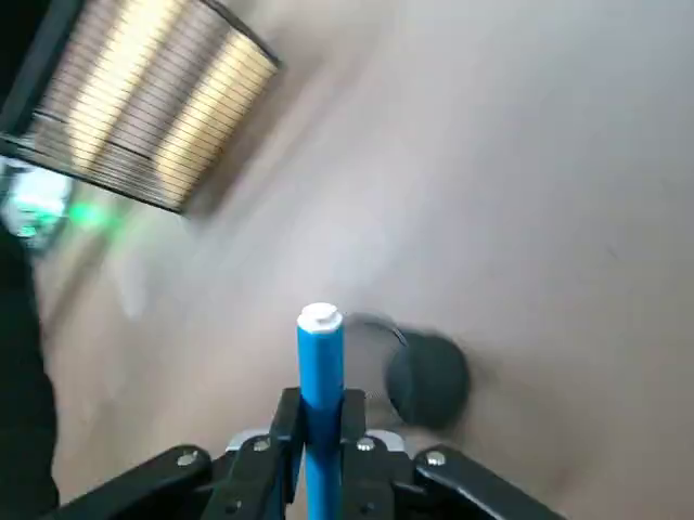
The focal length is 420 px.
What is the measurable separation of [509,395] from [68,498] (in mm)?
791

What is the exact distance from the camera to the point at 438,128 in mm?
413

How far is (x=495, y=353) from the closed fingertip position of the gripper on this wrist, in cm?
21.7

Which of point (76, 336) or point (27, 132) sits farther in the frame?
point (76, 336)

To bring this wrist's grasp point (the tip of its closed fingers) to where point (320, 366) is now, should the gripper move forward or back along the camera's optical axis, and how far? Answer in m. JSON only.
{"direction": "back", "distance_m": 0.023}

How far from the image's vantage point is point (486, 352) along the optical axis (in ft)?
1.10

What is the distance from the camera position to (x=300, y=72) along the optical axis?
578 millimetres

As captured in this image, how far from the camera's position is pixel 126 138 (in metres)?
0.62

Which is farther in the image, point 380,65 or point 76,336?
point 76,336

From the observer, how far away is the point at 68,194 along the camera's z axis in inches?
41.84

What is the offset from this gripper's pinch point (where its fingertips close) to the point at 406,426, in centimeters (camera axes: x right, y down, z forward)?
(5.8, 8.8, 20.7)

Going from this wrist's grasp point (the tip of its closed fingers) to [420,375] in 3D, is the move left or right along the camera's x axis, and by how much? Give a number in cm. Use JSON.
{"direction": "right", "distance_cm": 6.5}

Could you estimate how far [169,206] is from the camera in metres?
0.69

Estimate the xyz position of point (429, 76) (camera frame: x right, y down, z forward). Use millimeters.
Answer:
(85, -193, 435)

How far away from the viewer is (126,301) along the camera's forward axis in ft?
2.46

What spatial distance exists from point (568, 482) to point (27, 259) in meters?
1.28

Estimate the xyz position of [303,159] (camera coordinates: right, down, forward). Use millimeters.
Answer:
(-57, -129, 532)

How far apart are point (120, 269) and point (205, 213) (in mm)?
271

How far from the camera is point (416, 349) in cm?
34.4

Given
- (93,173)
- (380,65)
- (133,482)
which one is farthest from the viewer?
(93,173)

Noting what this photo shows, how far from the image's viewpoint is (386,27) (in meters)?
0.49

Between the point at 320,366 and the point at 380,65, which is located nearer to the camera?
the point at 320,366

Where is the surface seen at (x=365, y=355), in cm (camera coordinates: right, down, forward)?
(1.7, 9.1, 40.7)

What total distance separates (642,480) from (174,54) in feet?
2.18

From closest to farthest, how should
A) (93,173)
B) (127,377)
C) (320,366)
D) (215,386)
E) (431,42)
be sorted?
(320,366), (431,42), (215,386), (93,173), (127,377)

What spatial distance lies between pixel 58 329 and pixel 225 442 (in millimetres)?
655

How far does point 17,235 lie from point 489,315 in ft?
3.94
